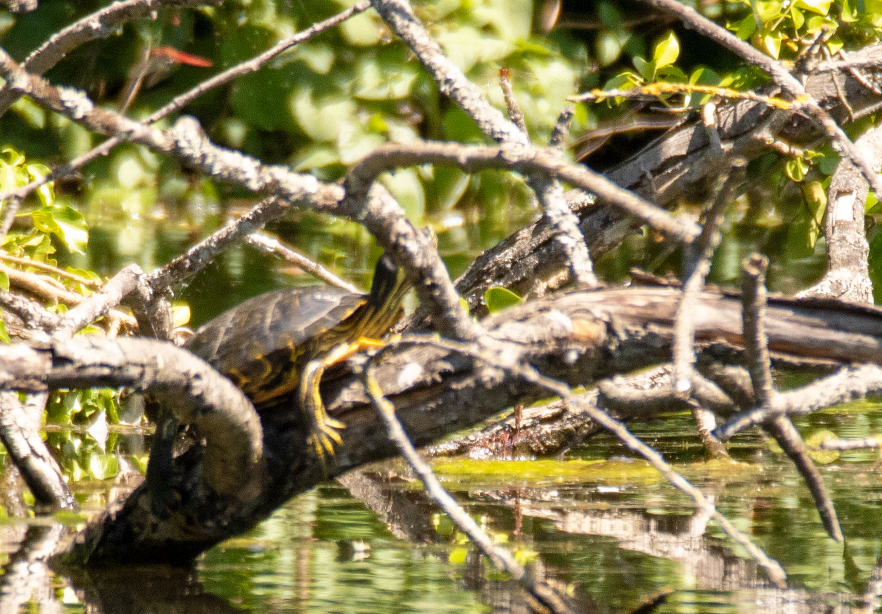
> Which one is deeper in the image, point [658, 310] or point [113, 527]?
point [113, 527]
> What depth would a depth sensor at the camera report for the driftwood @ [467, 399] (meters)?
1.54 meters
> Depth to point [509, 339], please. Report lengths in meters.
1.50 meters
